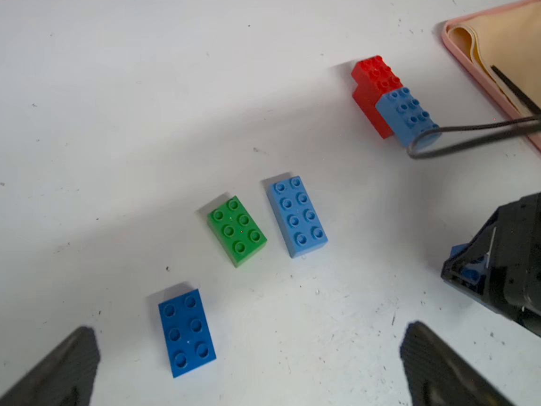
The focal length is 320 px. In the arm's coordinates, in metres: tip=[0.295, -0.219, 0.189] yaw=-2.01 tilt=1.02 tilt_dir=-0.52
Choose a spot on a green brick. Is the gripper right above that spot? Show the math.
Green brick: pixel (233, 225)
Where the gripper would land: (217, 353)
Gap right in the image ~ 0.009 m
Gap up in the image ~ 0.091 m
Image right, in the arm's axes = (cos(yaw), sin(yaw)) = (cos(-2.01), sin(-2.01)) = (-0.425, -0.905)
Image up, in the arm's axes = (-sin(yaw), cos(yaw)) = (0.905, -0.425)
Move = gap right * image right + gap up * image up = 0.009 * (-0.425, -0.905) + 0.091 * (0.905, -0.425) = (0.079, -0.047) m
New position = tip + move = (0.295, -0.219) + (0.079, -0.047) = (0.374, -0.266) m
Length of the move = sqrt(0.079**2 + (-0.047)**2) = 0.092 m
Lined up (within 0.02 m)? 0.092 >= 0.02, so no
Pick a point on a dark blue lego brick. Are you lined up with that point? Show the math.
Dark blue lego brick: pixel (185, 327)
Where the gripper would land: (217, 353)
Gap right in the image ~ -0.024 m
Gap up in the image ~ 0.016 m
Image right, in the arm's axes = (cos(yaw), sin(yaw)) = (cos(-2.01), sin(-2.01)) = (-0.425, -0.905)
Image up, in the arm's axes = (-sin(yaw), cos(yaw)) = (0.905, -0.425)
Move = gap right * image right + gap up * image up = -0.024 * (-0.425, -0.905) + 0.016 * (0.905, -0.425) = (0.025, 0.015) m
New position = tip + move = (0.295, -0.219) + (0.025, 0.015) = (0.320, -0.204) m
Length of the move = sqrt(0.025**2 + 0.015**2) = 0.029 m
Lined up (within 0.02 m)? 0.029 >= 0.02, so no
